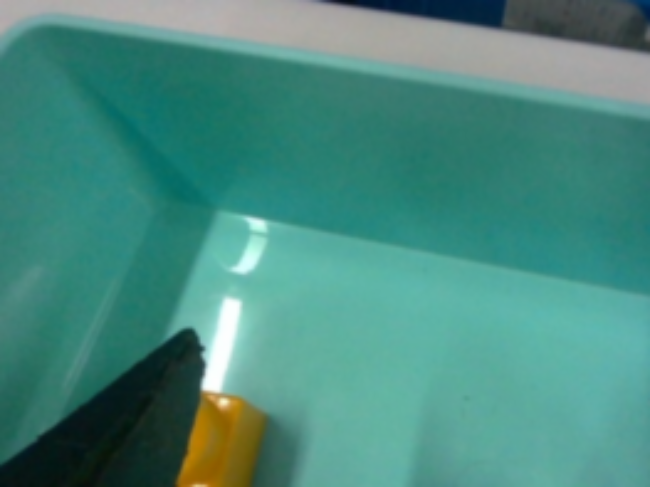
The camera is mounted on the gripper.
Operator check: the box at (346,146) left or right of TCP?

Left, as far as I can tell.

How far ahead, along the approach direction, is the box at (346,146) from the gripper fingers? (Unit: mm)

It's 95 mm.

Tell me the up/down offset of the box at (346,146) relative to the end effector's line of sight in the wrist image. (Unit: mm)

Go 2 mm up.

